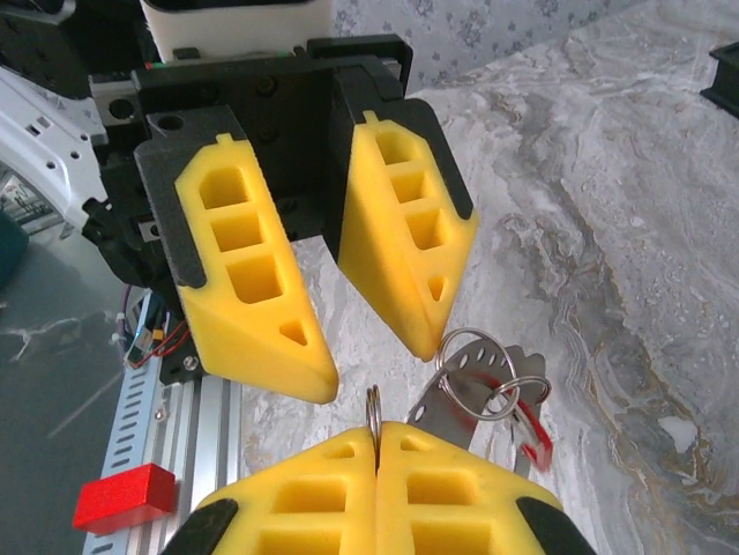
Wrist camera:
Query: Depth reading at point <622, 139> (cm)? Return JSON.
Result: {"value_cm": 44.3}
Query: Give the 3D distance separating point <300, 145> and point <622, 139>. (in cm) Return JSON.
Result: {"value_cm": 41.6}
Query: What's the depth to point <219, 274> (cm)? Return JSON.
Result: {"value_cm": 9.6}
